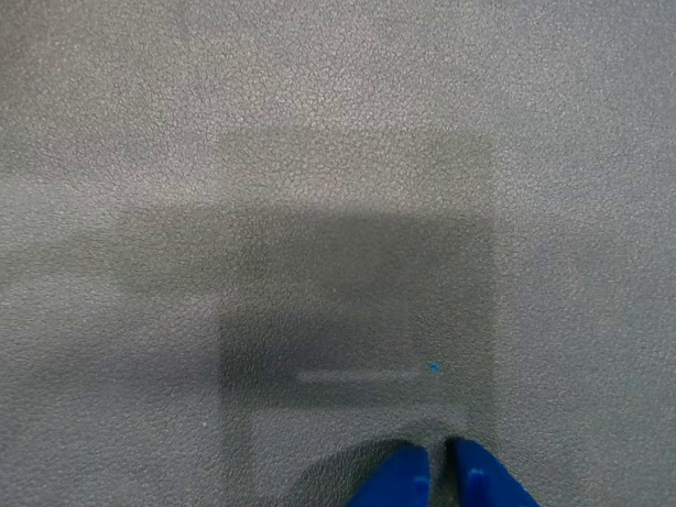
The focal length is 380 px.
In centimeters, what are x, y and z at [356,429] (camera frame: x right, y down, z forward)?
(0.4, 4.3, 9.4)

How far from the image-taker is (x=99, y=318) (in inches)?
3.58

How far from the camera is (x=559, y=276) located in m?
0.10

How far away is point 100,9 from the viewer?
0.302ft

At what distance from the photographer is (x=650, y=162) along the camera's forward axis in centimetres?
9.8

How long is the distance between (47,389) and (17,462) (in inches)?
0.78

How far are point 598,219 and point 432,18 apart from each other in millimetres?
66

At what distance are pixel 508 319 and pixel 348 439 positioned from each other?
50mm

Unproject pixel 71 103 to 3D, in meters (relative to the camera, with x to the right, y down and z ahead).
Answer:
(-0.063, -0.036, 0.091)

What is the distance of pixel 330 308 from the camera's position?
0.308 ft

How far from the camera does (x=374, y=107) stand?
0.10 meters

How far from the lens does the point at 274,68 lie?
94 mm

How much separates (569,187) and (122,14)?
0.12 metres

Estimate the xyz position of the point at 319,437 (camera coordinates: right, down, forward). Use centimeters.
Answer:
(-0.4, 4.5, 9.4)

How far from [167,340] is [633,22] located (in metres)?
0.14

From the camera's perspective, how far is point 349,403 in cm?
9.4

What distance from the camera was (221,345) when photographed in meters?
0.09

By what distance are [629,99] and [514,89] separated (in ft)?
0.10
